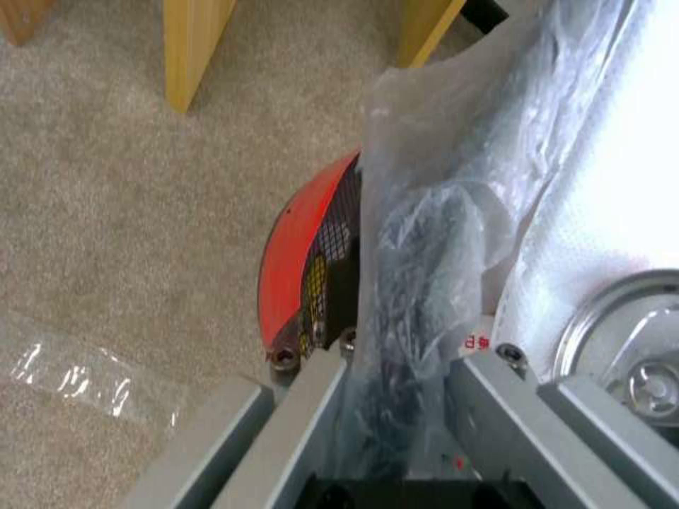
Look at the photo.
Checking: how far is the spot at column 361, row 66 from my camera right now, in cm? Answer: 55.6 cm
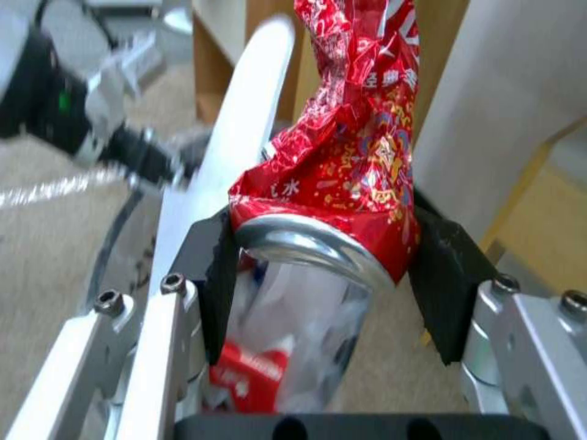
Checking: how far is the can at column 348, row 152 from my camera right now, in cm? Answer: 10.5 cm
